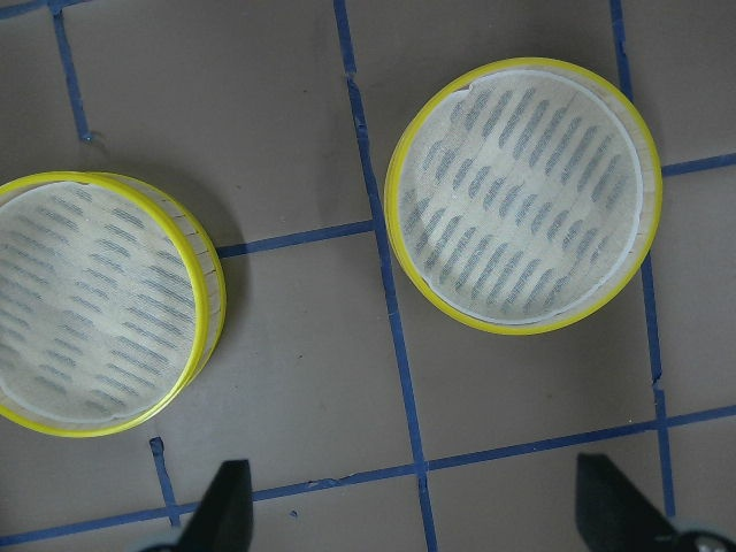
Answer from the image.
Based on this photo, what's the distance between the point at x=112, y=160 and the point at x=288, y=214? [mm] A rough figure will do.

163 mm

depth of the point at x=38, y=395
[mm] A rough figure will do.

463 mm

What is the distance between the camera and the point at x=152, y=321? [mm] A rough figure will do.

468 mm

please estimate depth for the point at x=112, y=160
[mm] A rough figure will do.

474 mm

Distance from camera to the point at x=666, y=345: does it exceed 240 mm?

Yes

